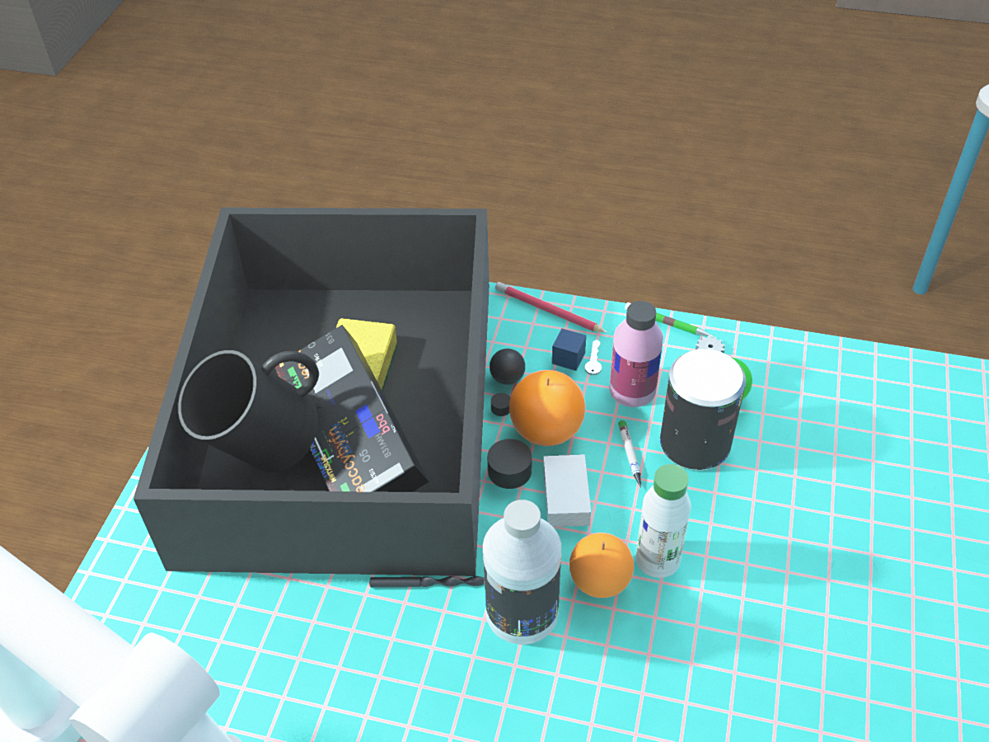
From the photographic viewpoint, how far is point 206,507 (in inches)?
38.68

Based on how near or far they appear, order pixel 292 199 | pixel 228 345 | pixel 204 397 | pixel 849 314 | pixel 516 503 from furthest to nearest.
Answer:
pixel 292 199
pixel 849 314
pixel 228 345
pixel 204 397
pixel 516 503

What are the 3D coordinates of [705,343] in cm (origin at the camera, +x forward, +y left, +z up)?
(124.0, -23.7, 3.1)

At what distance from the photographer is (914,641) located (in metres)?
1.001

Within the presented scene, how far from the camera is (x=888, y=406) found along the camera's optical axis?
1187 millimetres

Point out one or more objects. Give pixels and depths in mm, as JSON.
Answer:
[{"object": "pen", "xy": [678, 324], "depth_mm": 1263}]

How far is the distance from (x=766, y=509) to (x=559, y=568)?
0.264 m

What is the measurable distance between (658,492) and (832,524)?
228 millimetres

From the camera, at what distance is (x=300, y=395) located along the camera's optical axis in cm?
108.2

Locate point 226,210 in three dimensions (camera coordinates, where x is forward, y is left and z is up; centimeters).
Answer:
(123.9, 30.1, 18.0)

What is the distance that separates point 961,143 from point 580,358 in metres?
1.734

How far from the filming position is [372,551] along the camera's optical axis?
1.029m

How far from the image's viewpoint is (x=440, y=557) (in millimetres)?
1033

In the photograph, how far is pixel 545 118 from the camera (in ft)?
8.709

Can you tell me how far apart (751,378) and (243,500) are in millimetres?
541

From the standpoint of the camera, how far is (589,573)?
1002 millimetres

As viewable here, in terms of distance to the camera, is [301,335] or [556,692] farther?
[301,335]

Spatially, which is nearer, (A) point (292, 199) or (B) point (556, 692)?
(B) point (556, 692)
